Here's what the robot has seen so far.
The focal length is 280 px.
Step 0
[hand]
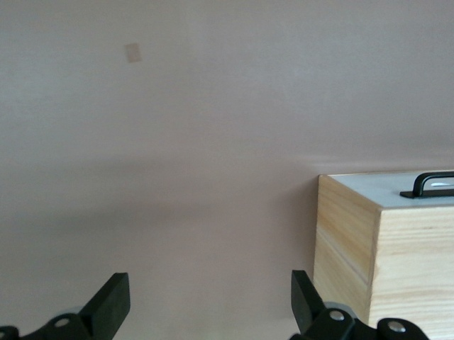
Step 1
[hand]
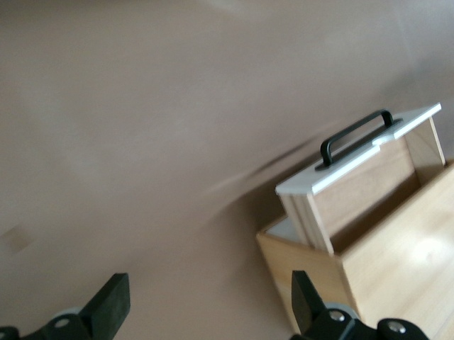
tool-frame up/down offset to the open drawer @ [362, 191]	6 millimeters up
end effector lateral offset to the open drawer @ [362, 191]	232 millimeters to the right
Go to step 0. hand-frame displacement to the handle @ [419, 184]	283 millimeters to the right, 26 millimeters up and 231 millimeters forward
